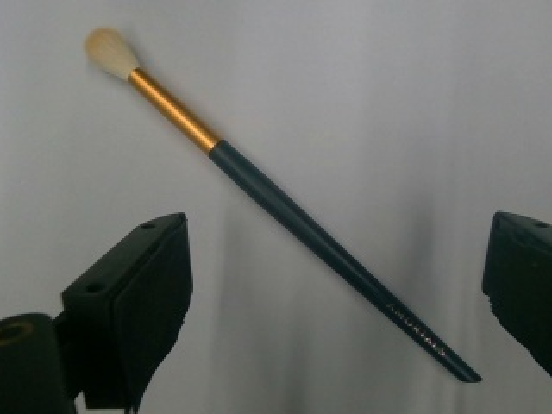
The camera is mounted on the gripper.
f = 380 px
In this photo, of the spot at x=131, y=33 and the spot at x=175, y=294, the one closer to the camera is the spot at x=175, y=294.
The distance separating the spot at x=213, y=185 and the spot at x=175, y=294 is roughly 4.7cm.
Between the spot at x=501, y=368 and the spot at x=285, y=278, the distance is 7.4cm.
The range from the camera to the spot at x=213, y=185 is 12.5cm.
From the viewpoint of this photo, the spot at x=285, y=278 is 12.2cm away.
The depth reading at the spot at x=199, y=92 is 12.5cm.
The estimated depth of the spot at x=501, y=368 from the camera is 11.3cm.
